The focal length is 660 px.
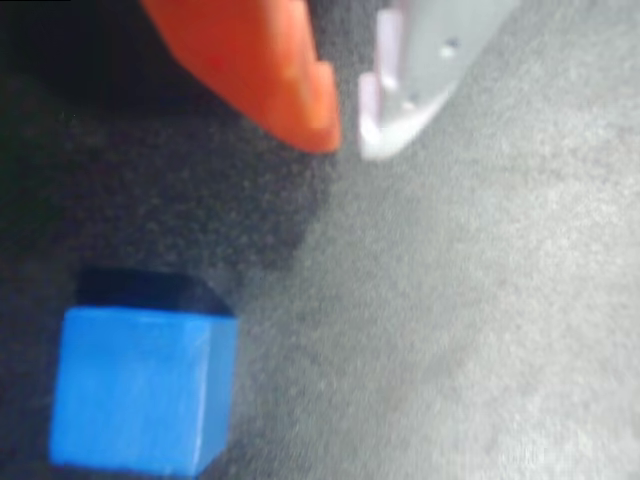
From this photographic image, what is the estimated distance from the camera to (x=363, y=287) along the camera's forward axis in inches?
6.33

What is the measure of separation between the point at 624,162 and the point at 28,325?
0.158m

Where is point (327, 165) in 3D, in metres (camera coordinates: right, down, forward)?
(-0.004, -0.018, 0.167)

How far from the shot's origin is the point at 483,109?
167mm

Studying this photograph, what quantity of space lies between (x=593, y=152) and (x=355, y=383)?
0.274 feet

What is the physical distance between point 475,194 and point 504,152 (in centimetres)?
1.3

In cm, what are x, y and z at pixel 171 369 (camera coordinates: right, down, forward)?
(-3.5, 2.7, 13.3)

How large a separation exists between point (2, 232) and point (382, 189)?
0.330 feet

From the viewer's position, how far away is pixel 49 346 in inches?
6.37

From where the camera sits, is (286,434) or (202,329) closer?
(202,329)

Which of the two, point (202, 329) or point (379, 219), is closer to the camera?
point (202, 329)

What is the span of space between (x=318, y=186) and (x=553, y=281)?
6.3 centimetres

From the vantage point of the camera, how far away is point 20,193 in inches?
6.68

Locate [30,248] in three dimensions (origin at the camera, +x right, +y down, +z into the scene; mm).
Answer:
(-82, 3, 167)

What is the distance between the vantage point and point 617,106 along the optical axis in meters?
0.166

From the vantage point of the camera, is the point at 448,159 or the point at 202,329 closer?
the point at 202,329

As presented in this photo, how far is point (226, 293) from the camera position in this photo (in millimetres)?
162

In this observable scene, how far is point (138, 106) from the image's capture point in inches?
6.79

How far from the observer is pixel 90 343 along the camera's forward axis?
134 mm

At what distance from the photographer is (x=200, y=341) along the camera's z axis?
13.4cm

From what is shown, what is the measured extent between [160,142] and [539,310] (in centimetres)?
10.5
